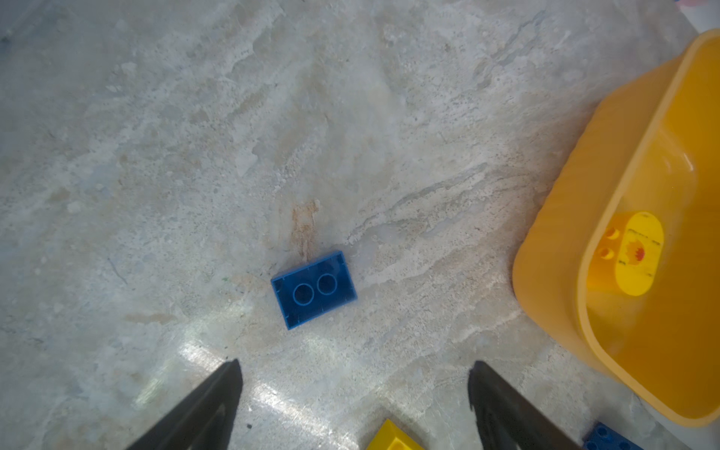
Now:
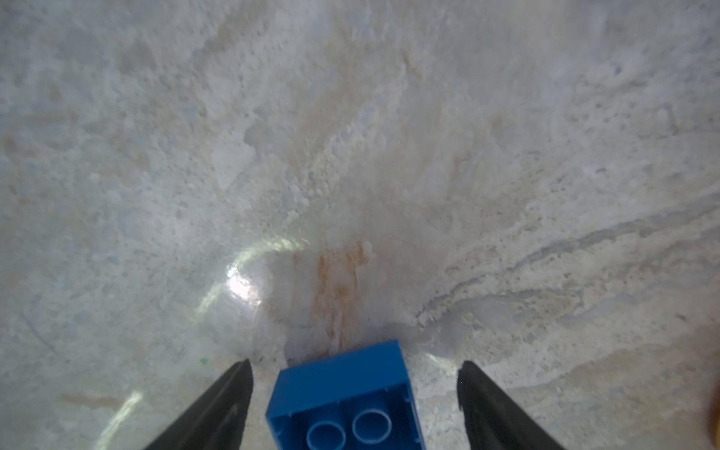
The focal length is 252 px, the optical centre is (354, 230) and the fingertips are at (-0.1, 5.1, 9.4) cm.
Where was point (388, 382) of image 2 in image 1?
[332, 256]
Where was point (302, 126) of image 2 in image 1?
[280, 145]
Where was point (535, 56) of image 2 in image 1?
[381, 114]
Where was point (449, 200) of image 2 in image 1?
[354, 176]
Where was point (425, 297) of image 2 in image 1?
[350, 228]
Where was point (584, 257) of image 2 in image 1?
[424, 200]
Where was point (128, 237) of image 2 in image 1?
[185, 204]
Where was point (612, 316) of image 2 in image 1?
[445, 231]
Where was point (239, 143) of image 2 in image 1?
[249, 153]
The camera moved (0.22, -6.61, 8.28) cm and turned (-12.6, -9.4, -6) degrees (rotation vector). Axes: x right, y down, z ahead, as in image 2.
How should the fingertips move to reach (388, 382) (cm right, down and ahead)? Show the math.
In image 1: (332, 256)
Lens distortion: small
Without the rotation = (332, 256) rotated by (12.6, 9.4, 6) degrees = (374, 200)
Parallax in y = 200 - 382 = -182 px
Pixels from centre = 200 - 230 = -30 px
Depth = (focal length × move down - pixels from centre × move ahead) / parallax = (252 × (-6.61) - (-30) × 8.28) / (-182) = (-1665.72 - (-248.4)) / (-182) = -1417.32 / (-182) = 7.8 cm
Right of the camera ≈ 1.1 cm
Down from the camera ≈ 4.4 cm
From the fingertips = (right, down, depth) - fingertips = (1.1, 4.4, 7.8) - (-0.1, 5.1, 9.4) = (1.2, -0.7, -1.6) cm
Between the fingers? maybe
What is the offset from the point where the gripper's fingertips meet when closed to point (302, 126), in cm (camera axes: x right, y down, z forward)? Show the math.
In image 1: (280, 145)
Lens distortion: small, but non-square pixels can throw off triangulation
Estimated depth ≈ 8.5 cm
Right of the camera ≈ -1.7 cm
Down from the camera ≈ -3.3 cm
From the fingertips = (right, down, depth) - fingertips = (-1.7, -3.3, 8.5) - (-0.1, 5.1, 9.4) = (-1.6, -8.4, -0.9) cm
Between the fingers? no
